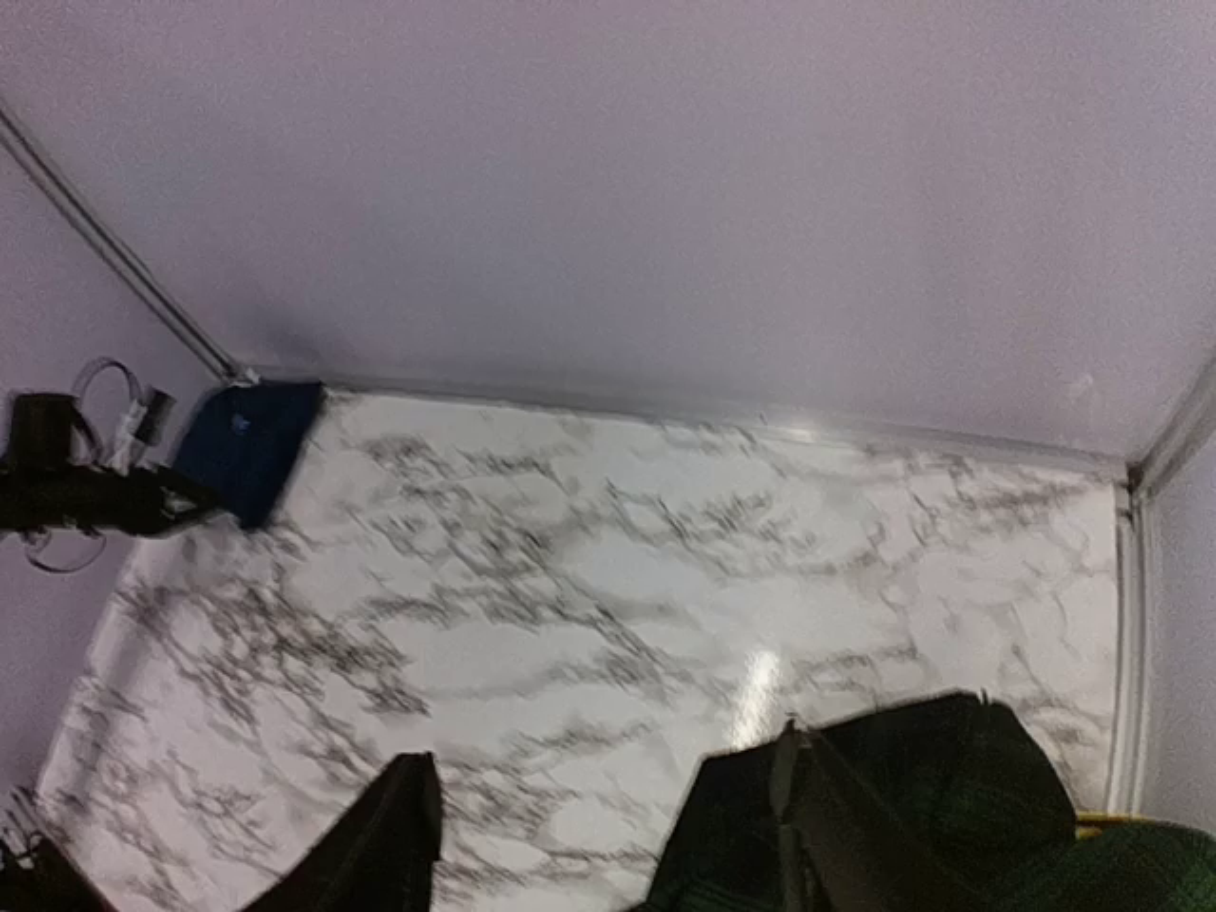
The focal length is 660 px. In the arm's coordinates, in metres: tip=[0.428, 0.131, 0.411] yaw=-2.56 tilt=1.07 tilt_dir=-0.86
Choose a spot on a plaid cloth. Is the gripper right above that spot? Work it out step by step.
Plaid cloth: at (960, 774)
Where the gripper would land: (727, 824)
Error right in the picture ≈ 0.138 m
Error up in the picture ≈ 0.006 m
Picture right, in the arm's axes = (cos(yaw), sin(yaw)) = (cos(-2.56), sin(-2.56)) = (-0.836, -0.549)
Picture up, in the arm's axes = (-sin(yaw), cos(yaw)) = (0.549, -0.836)
Move = error right × picture right + error up × picture up = 0.138 × (-0.836, -0.549) + 0.006 × (0.549, -0.836) = (-0.112, -0.081) m
New position = tip + move = (0.428, 0.131) + (-0.112, -0.081) = (0.316, 0.050) m
Length of the move = √((-0.112)² + (-0.081)²) = 0.138 m
Lined up (within 0.02 m)? 0.138 ≥ 0.02, so no
